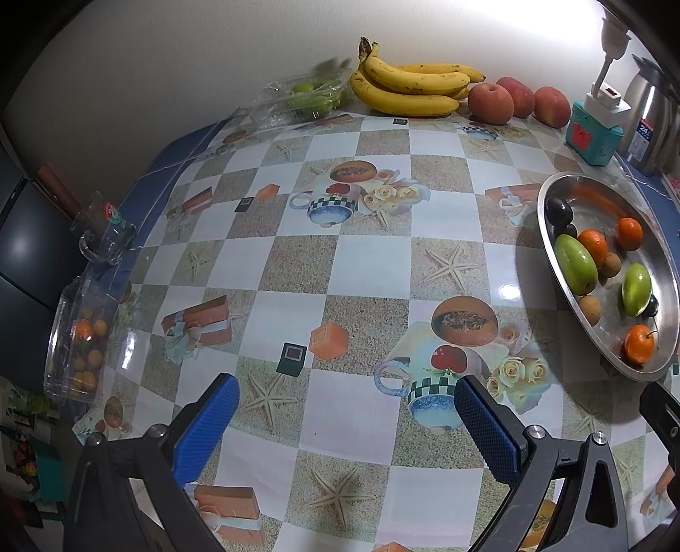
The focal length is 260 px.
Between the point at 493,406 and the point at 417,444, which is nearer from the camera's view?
the point at 493,406

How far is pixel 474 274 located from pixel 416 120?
10.33 inches

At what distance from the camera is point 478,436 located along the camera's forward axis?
0.08 meters

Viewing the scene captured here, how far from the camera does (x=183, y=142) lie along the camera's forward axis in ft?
1.56

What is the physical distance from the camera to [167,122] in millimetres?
456

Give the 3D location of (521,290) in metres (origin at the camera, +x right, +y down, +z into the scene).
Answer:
(0.147, -0.007, 0.181)

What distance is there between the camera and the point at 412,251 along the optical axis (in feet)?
0.71

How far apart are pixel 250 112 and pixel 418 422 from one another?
498 millimetres

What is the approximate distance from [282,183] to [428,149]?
0.18 meters

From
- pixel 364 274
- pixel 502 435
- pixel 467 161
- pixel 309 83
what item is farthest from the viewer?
pixel 309 83

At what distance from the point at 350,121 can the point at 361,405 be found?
1.250 ft

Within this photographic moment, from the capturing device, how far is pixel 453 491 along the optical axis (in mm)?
131

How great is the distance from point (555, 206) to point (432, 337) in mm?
166

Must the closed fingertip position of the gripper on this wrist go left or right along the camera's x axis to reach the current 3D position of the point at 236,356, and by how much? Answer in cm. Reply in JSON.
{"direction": "left", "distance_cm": 9.1}

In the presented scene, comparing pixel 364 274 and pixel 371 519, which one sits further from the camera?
pixel 364 274

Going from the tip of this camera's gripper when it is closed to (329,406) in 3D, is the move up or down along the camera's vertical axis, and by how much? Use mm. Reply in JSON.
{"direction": "down", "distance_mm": 42}

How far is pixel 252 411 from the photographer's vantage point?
182 mm

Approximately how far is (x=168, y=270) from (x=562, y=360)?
1.381ft

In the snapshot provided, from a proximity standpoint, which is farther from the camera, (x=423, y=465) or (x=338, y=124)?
(x=338, y=124)

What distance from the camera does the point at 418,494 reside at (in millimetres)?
135

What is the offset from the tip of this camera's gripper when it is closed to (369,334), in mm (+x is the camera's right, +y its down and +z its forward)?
(19, -8, 62)

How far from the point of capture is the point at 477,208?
221 mm

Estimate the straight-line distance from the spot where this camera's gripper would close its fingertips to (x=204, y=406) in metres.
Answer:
0.07

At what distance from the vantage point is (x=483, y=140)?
0.26 m

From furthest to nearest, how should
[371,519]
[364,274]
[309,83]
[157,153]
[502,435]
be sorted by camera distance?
[157,153], [309,83], [364,274], [371,519], [502,435]

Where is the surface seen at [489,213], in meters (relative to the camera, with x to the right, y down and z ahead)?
(0.141, -0.083, 0.217)

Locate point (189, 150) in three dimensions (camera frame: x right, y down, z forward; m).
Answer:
(-0.341, -0.326, 0.432)
